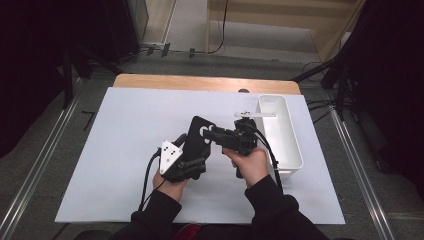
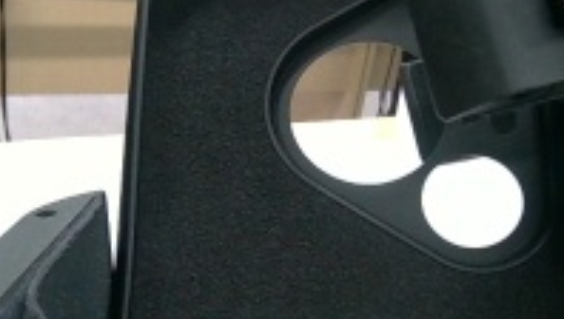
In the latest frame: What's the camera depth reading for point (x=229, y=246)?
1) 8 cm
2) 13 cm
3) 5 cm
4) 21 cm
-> 2
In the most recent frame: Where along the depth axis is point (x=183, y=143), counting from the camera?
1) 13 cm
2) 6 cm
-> 1
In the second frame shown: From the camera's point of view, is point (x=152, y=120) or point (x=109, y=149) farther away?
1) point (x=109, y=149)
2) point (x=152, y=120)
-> 1
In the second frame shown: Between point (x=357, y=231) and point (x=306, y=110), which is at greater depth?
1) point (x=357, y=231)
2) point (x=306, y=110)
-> 2
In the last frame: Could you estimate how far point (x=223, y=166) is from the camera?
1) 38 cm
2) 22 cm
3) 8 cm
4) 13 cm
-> 4
